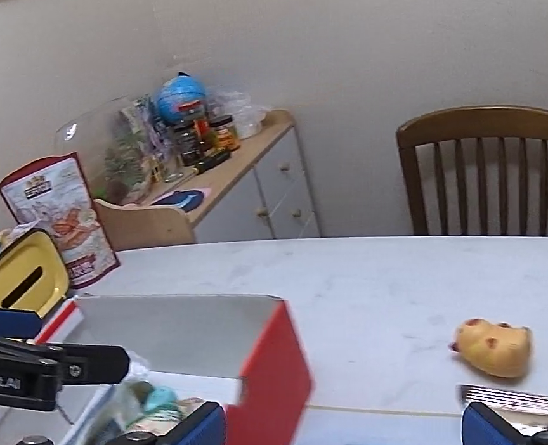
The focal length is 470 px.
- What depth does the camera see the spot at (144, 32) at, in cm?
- 123.3 centimeters
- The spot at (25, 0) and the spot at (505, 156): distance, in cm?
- 117.5 centimeters
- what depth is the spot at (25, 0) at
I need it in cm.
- 86.2 centimeters
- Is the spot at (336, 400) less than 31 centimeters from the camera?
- Nope
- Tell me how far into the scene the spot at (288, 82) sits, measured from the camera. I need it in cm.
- 125.3 centimeters
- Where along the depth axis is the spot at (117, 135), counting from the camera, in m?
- 1.037 meters
